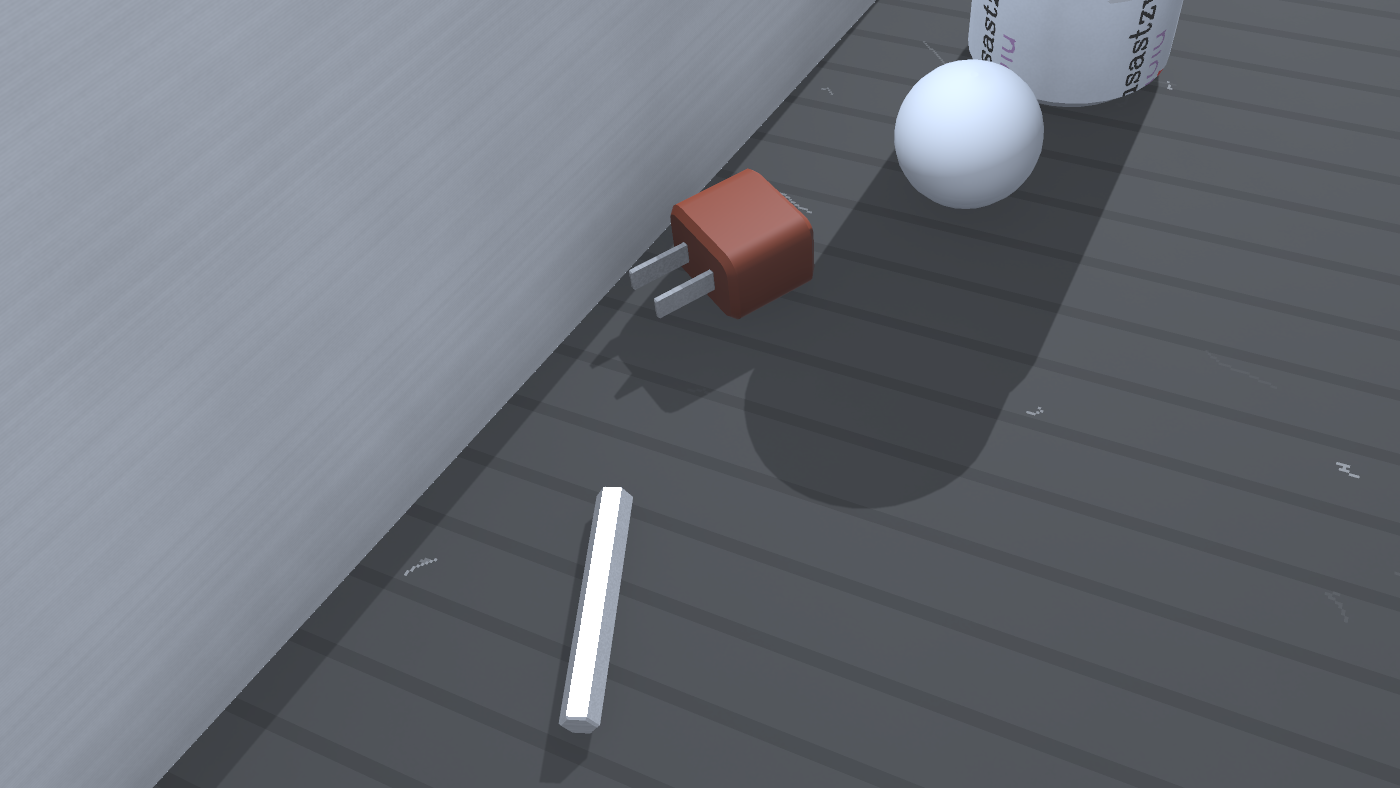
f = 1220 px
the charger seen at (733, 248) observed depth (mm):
309
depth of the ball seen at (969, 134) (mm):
314
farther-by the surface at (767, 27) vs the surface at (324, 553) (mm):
78
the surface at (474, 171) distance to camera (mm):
266
